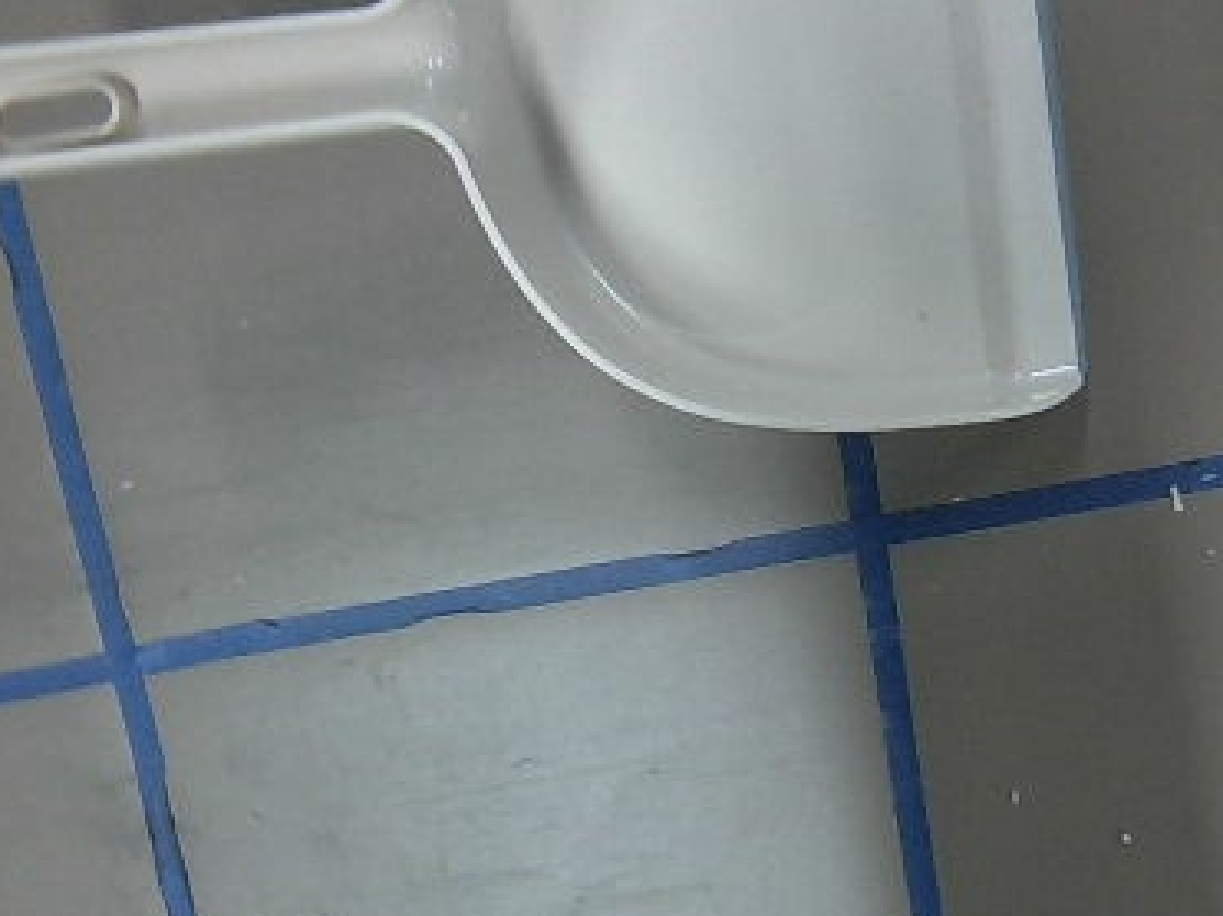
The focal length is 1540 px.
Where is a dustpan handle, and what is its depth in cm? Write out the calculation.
Pixel: (14, 110)
Edges: (171, 31), (186, 152)
Size in pixels = √((186 − 171)² + (152 − 31)²) = 122 px
Actual size ≈ 3.0 cm
Depth = focal length × actual size / size in pixels = 1540 × 3.0 / 122 = 37.9 cm
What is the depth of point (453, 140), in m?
0.438
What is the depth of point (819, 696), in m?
0.478
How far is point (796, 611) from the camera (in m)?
0.474
